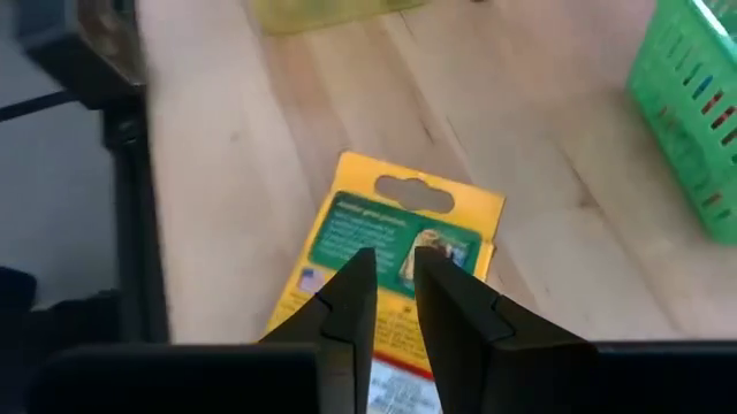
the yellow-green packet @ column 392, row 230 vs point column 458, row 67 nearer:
the yellow-green packet @ column 392, row 230
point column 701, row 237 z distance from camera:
6.0 inches
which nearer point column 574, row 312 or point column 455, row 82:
point column 574, row 312
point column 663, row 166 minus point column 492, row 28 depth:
-1.7 inches
